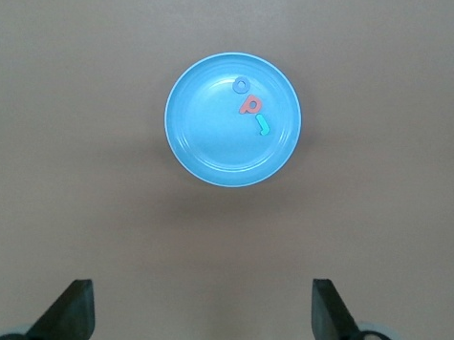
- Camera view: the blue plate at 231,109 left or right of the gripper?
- right
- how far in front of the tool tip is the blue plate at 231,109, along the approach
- about 396 mm
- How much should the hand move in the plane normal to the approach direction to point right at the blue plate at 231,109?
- 16 mm right; 84 mm up
